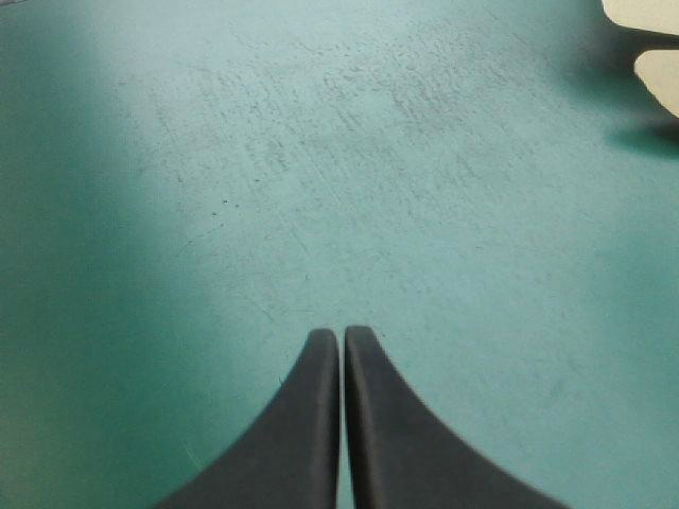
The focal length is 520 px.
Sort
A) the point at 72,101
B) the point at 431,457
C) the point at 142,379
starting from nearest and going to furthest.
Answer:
the point at 431,457 < the point at 142,379 < the point at 72,101

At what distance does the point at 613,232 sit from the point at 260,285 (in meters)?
0.23

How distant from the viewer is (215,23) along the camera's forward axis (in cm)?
56.5

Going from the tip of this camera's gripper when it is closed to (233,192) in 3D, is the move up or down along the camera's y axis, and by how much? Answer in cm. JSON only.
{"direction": "up", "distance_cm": 5.8}

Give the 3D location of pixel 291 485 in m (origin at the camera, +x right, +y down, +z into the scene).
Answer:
(-0.005, 0.030, 0.062)

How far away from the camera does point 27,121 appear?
1.511ft

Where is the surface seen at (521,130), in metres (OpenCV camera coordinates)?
(0.148, -0.078, 0.419)

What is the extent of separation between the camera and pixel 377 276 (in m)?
0.33

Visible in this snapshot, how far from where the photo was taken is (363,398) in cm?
8.6

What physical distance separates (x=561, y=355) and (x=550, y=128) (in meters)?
0.20

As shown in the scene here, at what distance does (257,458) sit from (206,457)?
217 millimetres

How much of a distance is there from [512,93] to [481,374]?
10.55 inches

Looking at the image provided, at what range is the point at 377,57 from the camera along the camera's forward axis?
50.3cm

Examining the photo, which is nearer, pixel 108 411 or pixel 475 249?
pixel 108 411

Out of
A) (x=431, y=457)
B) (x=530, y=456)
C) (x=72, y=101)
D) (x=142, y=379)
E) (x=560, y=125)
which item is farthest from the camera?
(x=72, y=101)

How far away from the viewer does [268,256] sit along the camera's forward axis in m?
0.35

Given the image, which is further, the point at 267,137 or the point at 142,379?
the point at 267,137

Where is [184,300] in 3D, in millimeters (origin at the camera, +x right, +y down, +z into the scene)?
(-94, 45, 326)

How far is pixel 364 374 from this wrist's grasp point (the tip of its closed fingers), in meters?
0.03

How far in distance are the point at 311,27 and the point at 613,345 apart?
1.367ft

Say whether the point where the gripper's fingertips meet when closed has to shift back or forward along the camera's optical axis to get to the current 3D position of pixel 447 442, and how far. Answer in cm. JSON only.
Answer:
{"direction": "back", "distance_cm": 4.7}

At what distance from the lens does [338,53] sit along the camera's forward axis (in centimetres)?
51.3

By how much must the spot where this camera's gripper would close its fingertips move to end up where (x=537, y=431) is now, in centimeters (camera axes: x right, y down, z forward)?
(9.9, 7.0, 14.3)

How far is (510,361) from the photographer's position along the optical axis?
0.29 meters

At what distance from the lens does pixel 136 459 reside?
26.4 cm

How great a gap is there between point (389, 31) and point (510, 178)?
0.773 feet

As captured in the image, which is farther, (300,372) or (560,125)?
(560,125)
